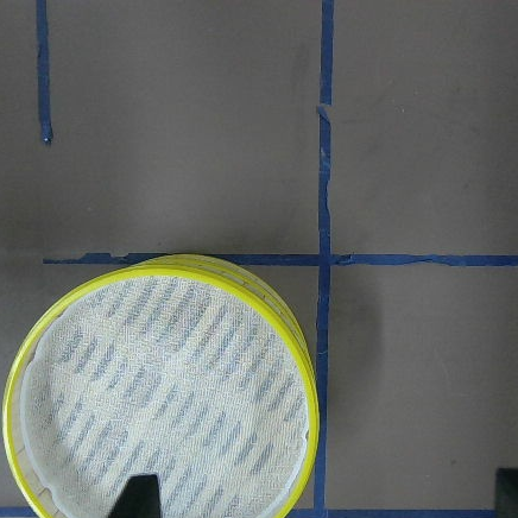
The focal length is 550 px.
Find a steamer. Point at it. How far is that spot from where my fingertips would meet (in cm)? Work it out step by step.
Where the fingertips would meet: pixel (323, 485), depth ~ 16.0 cm
Steamer: pixel (162, 417), depth ~ 42.1 cm
Ahead = object depth - fingertip depth = 42.1 - 16.0 = 26.1 cm
Right of the fingertips ~ -10.3 cm
Down from the fingertips ~ 4.2 cm
Total distance = sqrt(ahead**2 + right**2 + down**2) = sqrt(26.1**2 + (-10.3)**2 + 4.2**2) = 28.4 cm
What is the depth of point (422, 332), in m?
0.50
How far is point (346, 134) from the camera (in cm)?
47.5
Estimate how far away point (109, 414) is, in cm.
42.0
